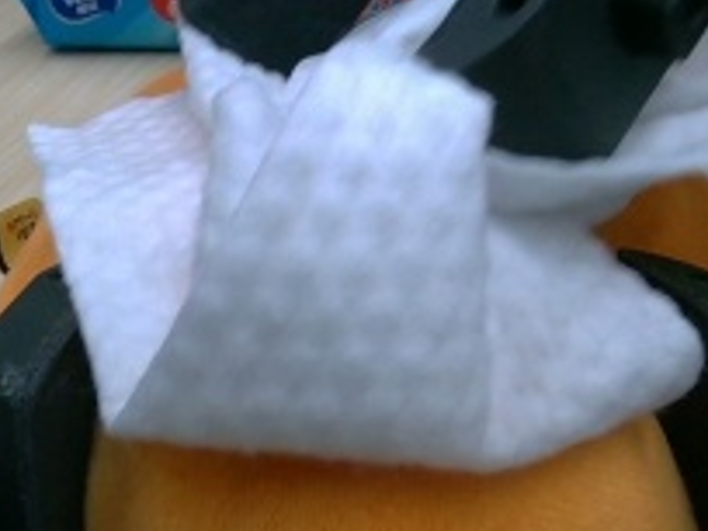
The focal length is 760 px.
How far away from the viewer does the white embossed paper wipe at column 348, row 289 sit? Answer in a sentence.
The distance from the camera to the white embossed paper wipe at column 348, row 289 is 2.8 in.
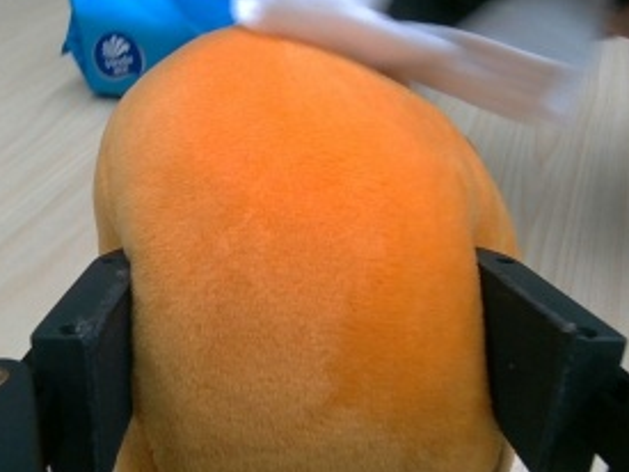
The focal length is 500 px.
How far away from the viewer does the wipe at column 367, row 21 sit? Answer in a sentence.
The distance from the camera to the wipe at column 367, row 21 is 4.5 in.
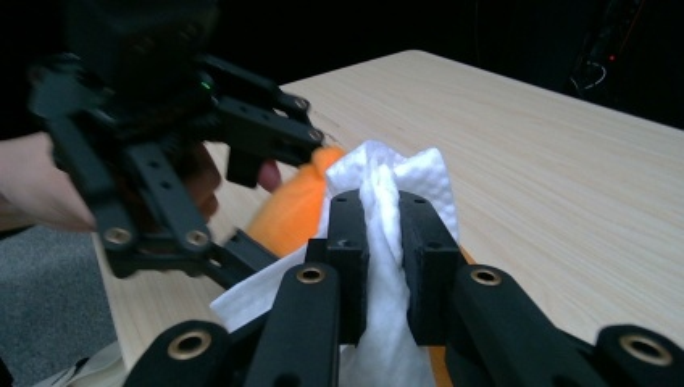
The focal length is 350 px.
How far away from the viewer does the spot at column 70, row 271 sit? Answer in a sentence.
The distance from the camera to the spot at column 70, row 271 is 46.3 in.
